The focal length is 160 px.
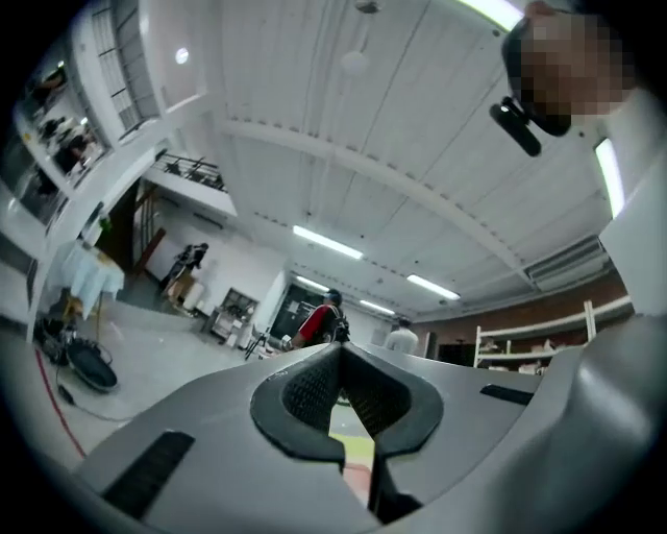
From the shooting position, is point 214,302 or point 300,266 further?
point 300,266

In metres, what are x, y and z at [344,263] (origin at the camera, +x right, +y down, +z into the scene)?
(0.147, -0.068, 3.958)

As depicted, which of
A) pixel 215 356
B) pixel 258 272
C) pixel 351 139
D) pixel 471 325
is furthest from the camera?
pixel 258 272

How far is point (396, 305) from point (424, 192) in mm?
4520

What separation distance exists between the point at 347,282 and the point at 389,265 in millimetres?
1947

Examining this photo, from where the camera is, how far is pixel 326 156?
1495 mm

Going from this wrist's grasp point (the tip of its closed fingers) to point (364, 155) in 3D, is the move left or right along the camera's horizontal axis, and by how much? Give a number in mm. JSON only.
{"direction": "right", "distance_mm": 278}

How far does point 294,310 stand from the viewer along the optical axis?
5.97m

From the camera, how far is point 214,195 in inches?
129.11

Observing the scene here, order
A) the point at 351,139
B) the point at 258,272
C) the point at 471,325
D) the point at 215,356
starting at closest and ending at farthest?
the point at 351,139 → the point at 215,356 → the point at 471,325 → the point at 258,272

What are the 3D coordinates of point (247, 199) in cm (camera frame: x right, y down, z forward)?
(-191.0, -139.3, 289.5)

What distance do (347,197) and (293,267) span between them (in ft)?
12.28

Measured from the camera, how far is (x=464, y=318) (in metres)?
3.35

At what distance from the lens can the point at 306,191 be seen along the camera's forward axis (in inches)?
90.67

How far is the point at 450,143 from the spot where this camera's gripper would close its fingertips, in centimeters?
189.6

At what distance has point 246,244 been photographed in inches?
169.72

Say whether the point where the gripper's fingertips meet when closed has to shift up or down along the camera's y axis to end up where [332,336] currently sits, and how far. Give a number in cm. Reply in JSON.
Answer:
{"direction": "down", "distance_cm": 62.3}

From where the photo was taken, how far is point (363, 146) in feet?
4.82

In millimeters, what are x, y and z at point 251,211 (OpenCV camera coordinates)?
(-1982, -1253, 3224)

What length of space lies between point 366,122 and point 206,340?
459.7 cm

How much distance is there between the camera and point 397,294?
14.912 ft

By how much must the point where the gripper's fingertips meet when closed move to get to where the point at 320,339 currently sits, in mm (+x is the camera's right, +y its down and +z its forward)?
(-189, 680, 1372)

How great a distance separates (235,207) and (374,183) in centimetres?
284.6

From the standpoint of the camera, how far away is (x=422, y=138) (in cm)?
116.5

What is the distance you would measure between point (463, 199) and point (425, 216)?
546 millimetres

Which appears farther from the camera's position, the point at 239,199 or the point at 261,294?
the point at 261,294

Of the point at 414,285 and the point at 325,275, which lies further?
the point at 325,275
